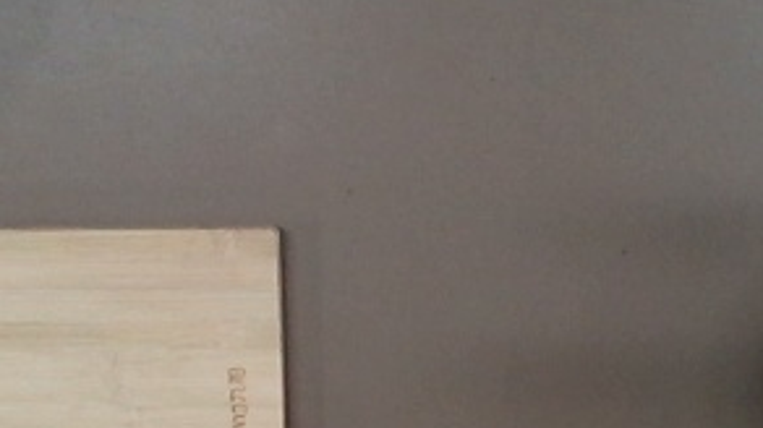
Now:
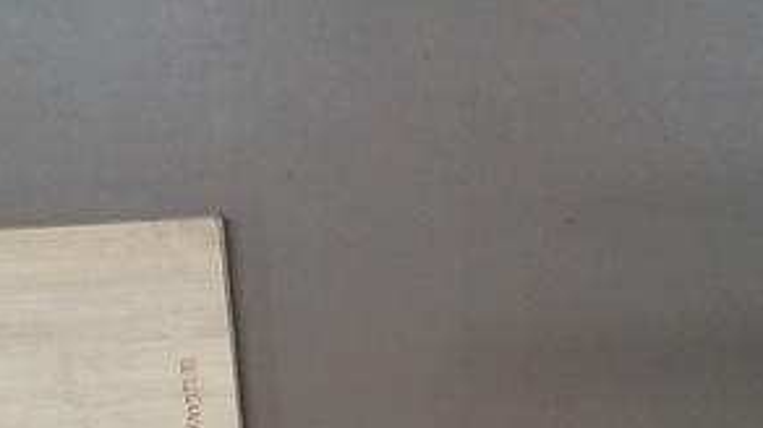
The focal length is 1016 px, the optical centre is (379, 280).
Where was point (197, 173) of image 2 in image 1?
[257, 184]
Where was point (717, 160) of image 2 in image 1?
out of view
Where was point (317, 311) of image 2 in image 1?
[368, 328]
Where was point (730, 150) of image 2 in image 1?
out of view
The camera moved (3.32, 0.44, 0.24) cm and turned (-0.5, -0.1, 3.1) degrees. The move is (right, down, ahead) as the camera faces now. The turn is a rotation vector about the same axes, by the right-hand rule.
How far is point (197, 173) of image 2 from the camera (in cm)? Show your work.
In image 1: (257, 184)
Lens distortion: small
With the camera's turn undone = (257, 184) rotated by (0.5, 0.1, -3.1) degrees = (253, 182)
Shift in x = 253 - 197 = 56 px
Pixels from centre = 253 - 379 = -126 px
Depth = (focal length * move right - pixels from centre * move ahead) / shift = (1016 * 3.32 - (-126) * 0.24) / 56 = (3373.12 - (-30.24)) / 56 = 3403.36 / 56 = 60.8 cm
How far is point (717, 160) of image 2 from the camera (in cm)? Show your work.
In image 1: out of view, so can't triangulate
Depth by eye: about 59.5 cm
